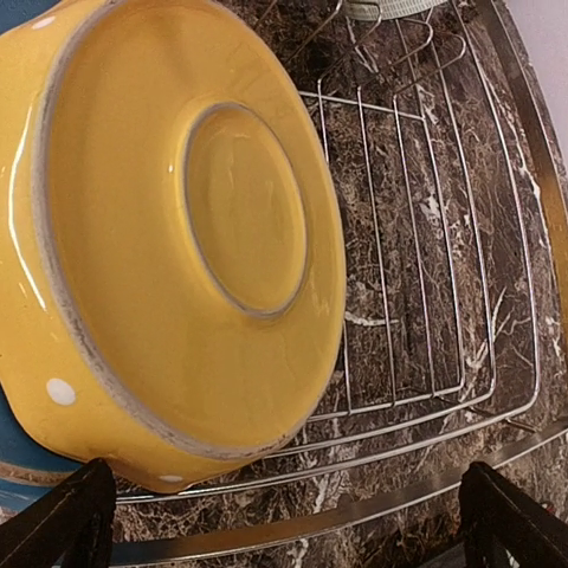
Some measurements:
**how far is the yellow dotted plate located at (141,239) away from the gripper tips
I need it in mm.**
73 mm

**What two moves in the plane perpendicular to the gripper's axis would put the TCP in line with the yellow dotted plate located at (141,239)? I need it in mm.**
37 mm to the left, then 56 mm up

